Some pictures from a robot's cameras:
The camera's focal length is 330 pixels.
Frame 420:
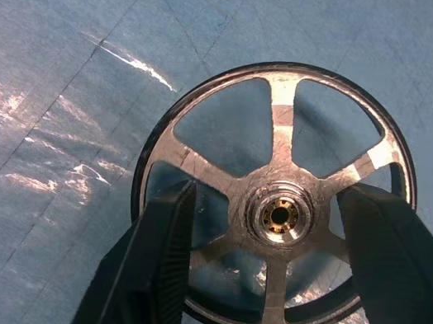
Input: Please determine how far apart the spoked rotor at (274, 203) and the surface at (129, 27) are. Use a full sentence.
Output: The Euclidean distance from the spoked rotor at (274, 203) to the surface at (129, 27) measures 8.7 centimetres.
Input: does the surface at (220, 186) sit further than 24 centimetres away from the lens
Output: No.
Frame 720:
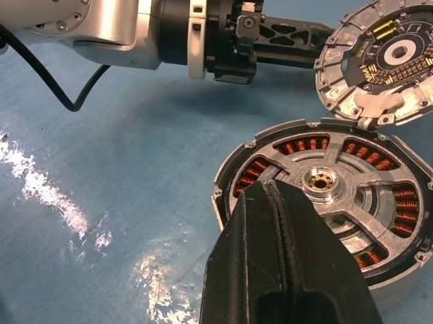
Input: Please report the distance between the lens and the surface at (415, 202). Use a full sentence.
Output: The surface at (415, 202) lies at roughly 13.2 centimetres from the camera.
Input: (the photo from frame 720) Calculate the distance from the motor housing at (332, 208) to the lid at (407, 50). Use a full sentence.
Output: The distance of the motor housing at (332, 208) from the lid at (407, 50) is about 10.0 centimetres.
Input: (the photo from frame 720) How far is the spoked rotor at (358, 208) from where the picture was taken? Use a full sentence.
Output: The distance between the lens and the spoked rotor at (358, 208) is 13.4 centimetres.
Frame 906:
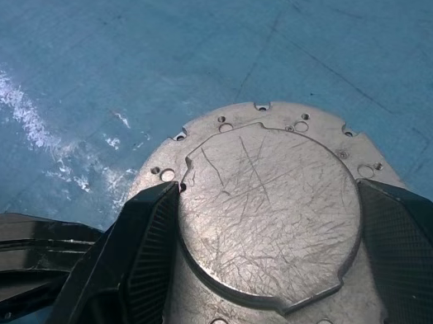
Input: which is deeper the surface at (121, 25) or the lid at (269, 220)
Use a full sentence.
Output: Of the two, the surface at (121, 25) and the lid at (269, 220), the farther is the surface at (121, 25).
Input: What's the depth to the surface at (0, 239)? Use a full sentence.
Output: In this image, the depth of the surface at (0, 239) is roughly 11.7 centimetres.
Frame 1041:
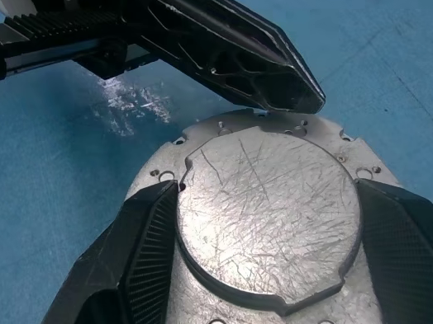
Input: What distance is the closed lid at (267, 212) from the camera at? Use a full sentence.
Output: The distance from the camera to the closed lid at (267, 212) is 9.5 centimetres.
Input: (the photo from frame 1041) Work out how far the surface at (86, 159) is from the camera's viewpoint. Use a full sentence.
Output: From the lens, the surface at (86, 159) is about 16.6 centimetres away.
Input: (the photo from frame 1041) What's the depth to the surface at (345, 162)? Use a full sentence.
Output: Looking through the camera, the surface at (345, 162) is about 10.8 centimetres away.
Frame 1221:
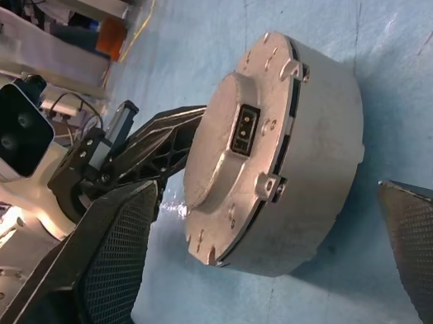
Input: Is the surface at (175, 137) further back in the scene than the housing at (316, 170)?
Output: Yes.
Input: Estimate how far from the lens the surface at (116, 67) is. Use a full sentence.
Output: Measured from the camera, the surface at (116, 67) is 93.2 centimetres away.
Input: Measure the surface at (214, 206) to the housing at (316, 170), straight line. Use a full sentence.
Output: The distance from the surface at (214, 206) to the housing at (316, 170) is 4.0 centimetres.
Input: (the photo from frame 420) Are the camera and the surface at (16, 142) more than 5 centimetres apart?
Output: Yes.
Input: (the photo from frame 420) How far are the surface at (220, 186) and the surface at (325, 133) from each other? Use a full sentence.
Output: The surface at (325, 133) lies at a distance from the surface at (220, 186) of about 6.5 centimetres.
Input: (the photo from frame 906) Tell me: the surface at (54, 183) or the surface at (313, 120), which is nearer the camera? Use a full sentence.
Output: Looking at the surface at (54, 183) and the surface at (313, 120), what sits nearer the lens is the surface at (313, 120).
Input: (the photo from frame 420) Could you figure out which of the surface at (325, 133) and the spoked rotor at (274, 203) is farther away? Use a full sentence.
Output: Measured from the camera, the farther of the surface at (325, 133) and the spoked rotor at (274, 203) is the surface at (325, 133).
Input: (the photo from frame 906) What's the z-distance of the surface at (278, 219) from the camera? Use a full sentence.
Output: The range from the camera to the surface at (278, 219) is 9.3 centimetres.
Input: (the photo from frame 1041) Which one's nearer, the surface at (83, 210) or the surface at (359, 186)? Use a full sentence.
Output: When the surface at (83, 210) and the surface at (359, 186) are compared by distance to the camera, the closer is the surface at (359, 186).
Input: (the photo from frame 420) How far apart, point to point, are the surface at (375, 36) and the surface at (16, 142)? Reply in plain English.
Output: Straight-line distance, the surface at (375, 36) to the surface at (16, 142): 15.6 centimetres.
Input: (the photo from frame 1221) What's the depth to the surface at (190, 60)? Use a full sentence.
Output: Relative to the camera, the surface at (190, 60) sits at a depth of 34.1 centimetres.
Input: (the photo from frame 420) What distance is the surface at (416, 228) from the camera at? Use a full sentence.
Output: From where the picture was taken, the surface at (416, 228) is about 6.9 centimetres away.
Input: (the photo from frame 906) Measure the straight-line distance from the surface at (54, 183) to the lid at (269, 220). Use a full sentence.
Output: distance from the surface at (54, 183) to the lid at (269, 220) is roughly 12.7 centimetres
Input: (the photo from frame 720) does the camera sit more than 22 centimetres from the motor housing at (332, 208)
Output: No.
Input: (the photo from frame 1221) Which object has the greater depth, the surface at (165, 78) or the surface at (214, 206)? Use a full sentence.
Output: When the surface at (165, 78) and the surface at (214, 206) are compared by camera distance, the farther is the surface at (165, 78).
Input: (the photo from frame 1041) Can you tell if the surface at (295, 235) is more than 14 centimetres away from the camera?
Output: No.
